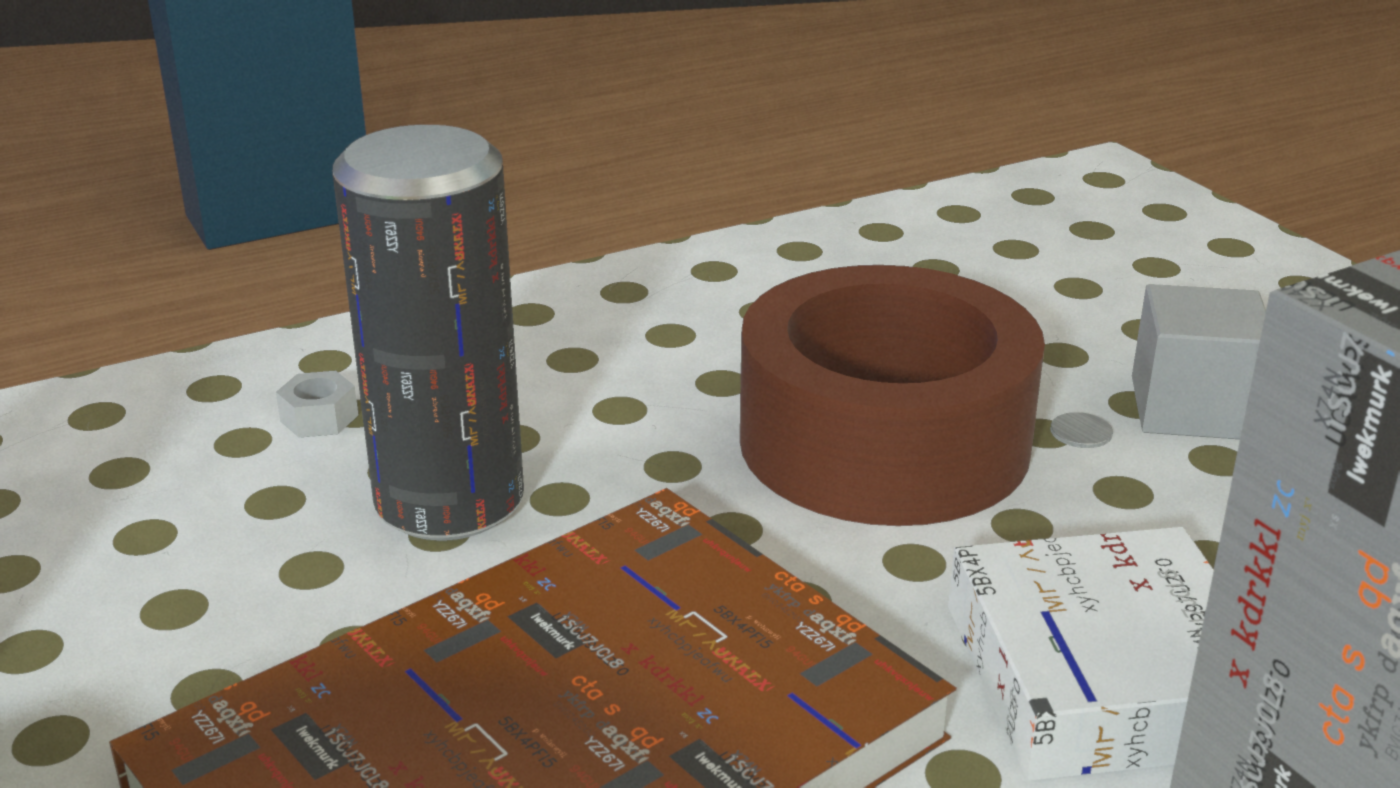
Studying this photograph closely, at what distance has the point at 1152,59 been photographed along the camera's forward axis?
10.791 ft

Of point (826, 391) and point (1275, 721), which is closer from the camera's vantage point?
point (1275, 721)

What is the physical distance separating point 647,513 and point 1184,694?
181 millimetres

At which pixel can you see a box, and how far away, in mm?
(1085, 644), 471 mm

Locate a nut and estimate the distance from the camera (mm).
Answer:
[317,404], 610 mm

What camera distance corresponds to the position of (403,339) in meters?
0.51

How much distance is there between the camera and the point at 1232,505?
14.95 inches

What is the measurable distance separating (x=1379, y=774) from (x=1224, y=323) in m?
0.27

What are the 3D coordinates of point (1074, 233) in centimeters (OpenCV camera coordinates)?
(17.9, -7.7, 77.4)

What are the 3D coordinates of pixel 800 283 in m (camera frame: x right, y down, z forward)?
(0.039, -0.042, 0.621)

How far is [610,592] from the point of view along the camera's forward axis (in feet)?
1.65

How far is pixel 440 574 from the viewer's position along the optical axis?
541mm

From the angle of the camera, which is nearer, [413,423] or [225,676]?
[225,676]

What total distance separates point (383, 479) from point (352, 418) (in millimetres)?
83

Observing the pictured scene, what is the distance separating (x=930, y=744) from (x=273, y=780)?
184mm

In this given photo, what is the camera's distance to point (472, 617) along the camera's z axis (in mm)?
491

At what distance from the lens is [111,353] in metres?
2.23

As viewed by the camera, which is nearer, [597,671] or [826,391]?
[597,671]

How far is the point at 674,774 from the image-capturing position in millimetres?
433
